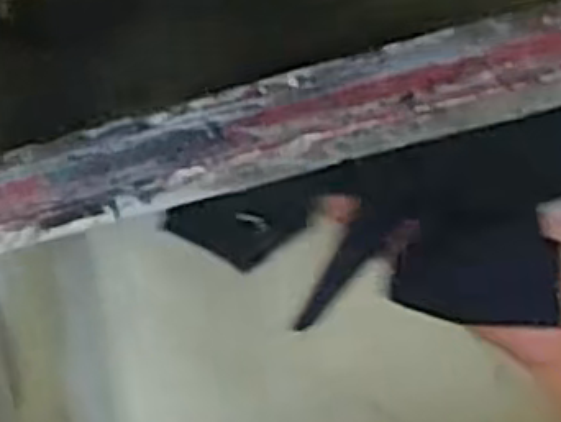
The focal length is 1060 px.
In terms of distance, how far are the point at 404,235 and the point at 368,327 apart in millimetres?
167

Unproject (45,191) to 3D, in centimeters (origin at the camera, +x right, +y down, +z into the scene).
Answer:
(-8.8, -0.7, 39.2)

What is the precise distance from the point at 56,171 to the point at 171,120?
0.047 meters

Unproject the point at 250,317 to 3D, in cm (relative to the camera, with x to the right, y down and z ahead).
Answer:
(-1.7, 6.0, 60.0)

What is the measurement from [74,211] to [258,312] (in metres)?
0.220

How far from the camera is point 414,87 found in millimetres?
389

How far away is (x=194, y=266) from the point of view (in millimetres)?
599

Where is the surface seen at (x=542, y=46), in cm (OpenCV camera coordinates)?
(9.5, -6.0, 38.9)

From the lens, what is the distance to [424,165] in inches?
16.99

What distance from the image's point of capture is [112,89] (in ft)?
1.417

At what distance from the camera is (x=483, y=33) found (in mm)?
393

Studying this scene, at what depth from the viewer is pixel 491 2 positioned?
41.8 cm

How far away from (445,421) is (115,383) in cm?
18.5

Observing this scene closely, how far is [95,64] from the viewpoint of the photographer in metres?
0.438

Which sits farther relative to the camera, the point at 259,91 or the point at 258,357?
the point at 258,357

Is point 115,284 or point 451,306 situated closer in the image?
point 451,306

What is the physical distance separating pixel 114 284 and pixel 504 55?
11.60 inches

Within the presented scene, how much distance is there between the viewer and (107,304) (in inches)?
23.81

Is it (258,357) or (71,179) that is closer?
(71,179)

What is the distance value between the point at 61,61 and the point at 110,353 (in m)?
0.221

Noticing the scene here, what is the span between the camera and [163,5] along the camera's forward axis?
0.442 metres
